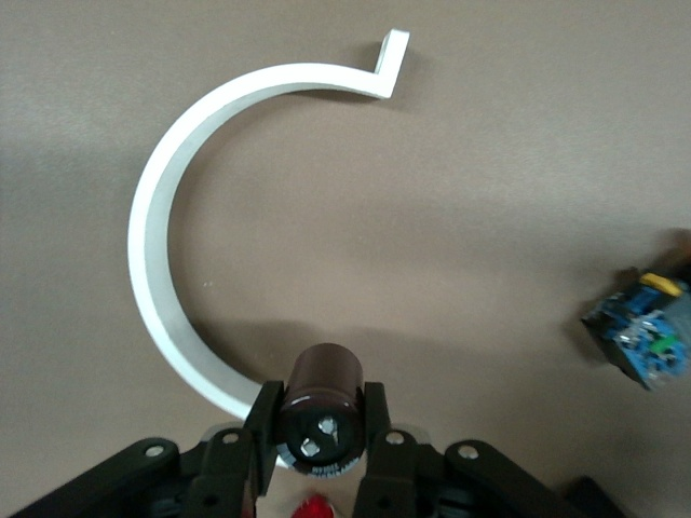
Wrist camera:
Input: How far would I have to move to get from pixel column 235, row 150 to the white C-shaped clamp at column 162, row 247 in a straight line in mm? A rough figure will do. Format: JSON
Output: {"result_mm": 54}
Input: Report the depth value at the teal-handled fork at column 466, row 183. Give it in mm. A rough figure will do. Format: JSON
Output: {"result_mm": null}
